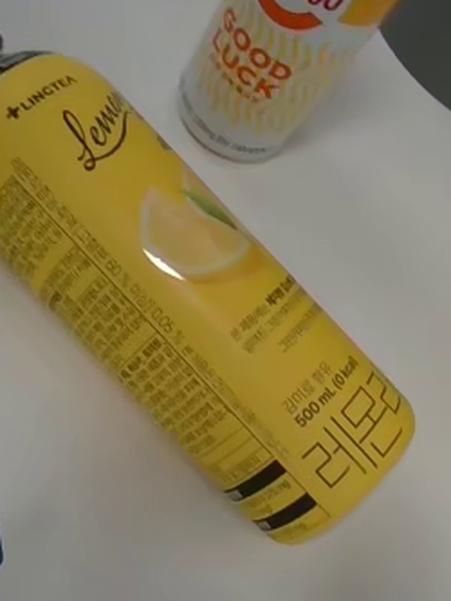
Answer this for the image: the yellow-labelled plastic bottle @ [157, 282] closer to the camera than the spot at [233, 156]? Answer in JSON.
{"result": true}
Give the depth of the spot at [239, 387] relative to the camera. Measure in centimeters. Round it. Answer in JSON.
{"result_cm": 20}
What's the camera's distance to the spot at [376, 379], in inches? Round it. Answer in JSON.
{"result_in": 9}
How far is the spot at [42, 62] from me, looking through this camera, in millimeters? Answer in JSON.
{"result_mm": 212}
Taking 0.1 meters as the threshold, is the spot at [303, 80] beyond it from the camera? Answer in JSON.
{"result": true}
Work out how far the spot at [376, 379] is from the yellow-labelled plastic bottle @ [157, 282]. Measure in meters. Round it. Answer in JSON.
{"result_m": 0.07}
